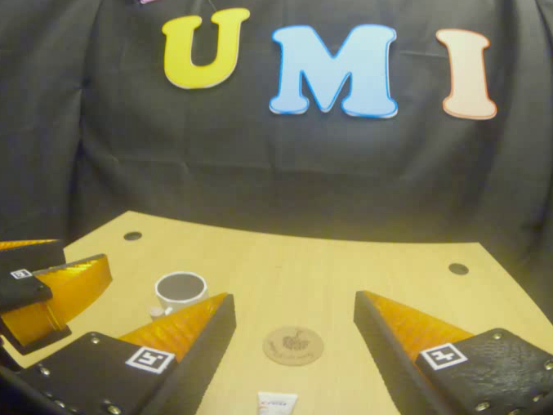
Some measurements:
Q1. how far away is the round brown coaster @ x=292, y=346 from the camera in this shot
Use a full sentence.
A1. The picture puts the round brown coaster @ x=292, y=346 at a depth of 351 mm.

Q2. What's the distance from my viewpoint to the spot at x=322, y=202? Use a full sentence.
A2. The estimated depth of the spot at x=322, y=202 from the camera is 754 mm.

Q3. Estimate the distance between the camera and the spot at x=467, y=323. Use a full sentence.
A3. From the viewpoint of this photo, the spot at x=467, y=323 is 332 mm away.

Q4. The cup @ x=179, y=293 or the spot at x=76, y=216, farther from camera? Use a full sentence.
A4. Of the cup @ x=179, y=293 and the spot at x=76, y=216, the one sitting further away is the spot at x=76, y=216.

Q5. Which is closer to the camera if you compare the spot at x=160, y=166 and the spot at x=515, y=220? Use a full sentence.
A5. Of the spot at x=160, y=166 and the spot at x=515, y=220, the camera is closer to the spot at x=515, y=220.

Q6. Give me the difference in range between the spot at x=198, y=156 and the spot at x=290, y=370, the first being farther. Use a full sentence.
A6. How much farther the spot at x=198, y=156 is than the spot at x=290, y=370 from the camera: 504 mm.

